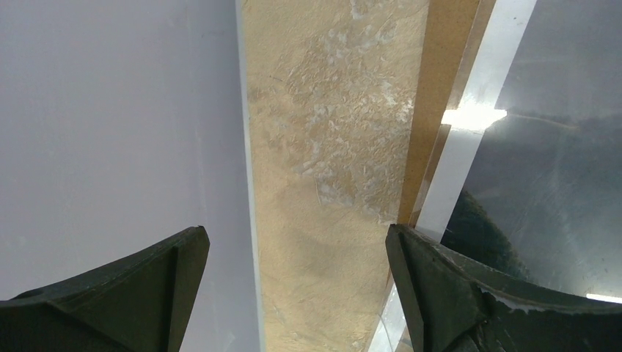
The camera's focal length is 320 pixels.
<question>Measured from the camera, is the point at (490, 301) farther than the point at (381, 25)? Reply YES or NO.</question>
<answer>NO.</answer>
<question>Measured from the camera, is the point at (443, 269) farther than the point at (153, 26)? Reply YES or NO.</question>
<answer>NO.</answer>
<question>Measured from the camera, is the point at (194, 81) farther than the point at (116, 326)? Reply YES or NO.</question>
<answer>YES.</answer>
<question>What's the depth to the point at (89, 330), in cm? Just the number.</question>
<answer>7.2</answer>
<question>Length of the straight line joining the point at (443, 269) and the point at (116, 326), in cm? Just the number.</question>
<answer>9.2</answer>
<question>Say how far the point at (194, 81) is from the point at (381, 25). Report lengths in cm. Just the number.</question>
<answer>12.8</answer>
